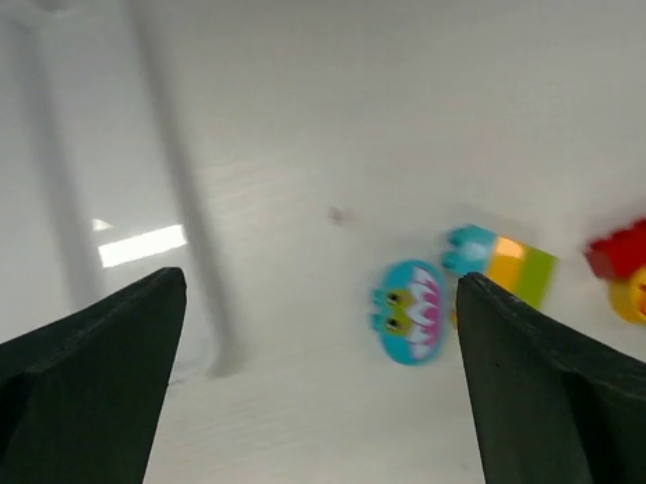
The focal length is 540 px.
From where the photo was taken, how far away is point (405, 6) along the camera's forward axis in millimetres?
368

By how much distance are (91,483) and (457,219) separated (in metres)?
0.295

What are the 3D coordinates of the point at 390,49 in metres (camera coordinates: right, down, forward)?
(0.047, -0.133, 0.366)

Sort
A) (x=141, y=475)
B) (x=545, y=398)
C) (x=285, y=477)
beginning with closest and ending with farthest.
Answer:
(x=545, y=398), (x=141, y=475), (x=285, y=477)

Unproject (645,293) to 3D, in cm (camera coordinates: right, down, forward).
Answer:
(19.3, 3.1, 31.7)

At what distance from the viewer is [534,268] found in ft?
1.054

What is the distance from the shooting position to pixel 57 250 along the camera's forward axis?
1.202 ft

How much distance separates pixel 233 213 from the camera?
0.364m

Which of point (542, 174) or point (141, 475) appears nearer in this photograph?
point (141, 475)

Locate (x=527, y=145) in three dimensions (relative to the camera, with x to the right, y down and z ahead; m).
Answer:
(0.138, -0.065, 0.357)

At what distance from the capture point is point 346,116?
365mm

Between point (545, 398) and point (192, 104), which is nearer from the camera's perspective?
point (545, 398)

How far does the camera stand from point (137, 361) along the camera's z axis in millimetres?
119

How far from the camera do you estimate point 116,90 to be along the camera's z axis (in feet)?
1.222

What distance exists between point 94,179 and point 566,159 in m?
0.319

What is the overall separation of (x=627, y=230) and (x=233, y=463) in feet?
0.953

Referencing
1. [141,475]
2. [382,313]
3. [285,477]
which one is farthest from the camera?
[285,477]

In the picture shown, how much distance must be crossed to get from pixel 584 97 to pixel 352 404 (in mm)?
258

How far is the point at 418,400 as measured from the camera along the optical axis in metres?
0.350

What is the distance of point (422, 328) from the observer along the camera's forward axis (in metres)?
0.322

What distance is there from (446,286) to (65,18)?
1.061 feet

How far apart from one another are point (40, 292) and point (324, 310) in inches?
7.49

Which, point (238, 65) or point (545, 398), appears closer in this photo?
point (545, 398)
